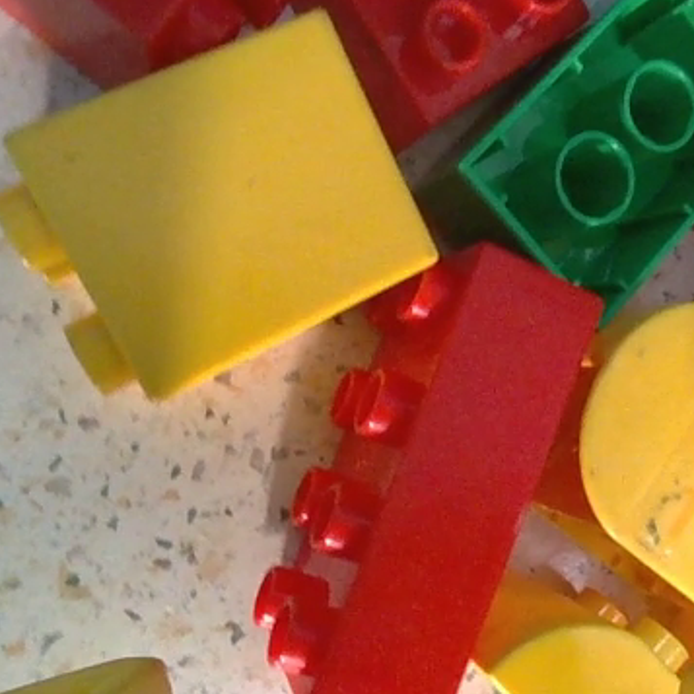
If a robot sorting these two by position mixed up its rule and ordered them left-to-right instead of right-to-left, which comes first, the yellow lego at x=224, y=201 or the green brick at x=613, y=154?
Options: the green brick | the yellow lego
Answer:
the yellow lego
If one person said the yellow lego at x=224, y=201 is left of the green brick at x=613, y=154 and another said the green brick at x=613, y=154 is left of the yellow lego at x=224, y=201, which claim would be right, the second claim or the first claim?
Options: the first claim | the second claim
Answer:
the first claim
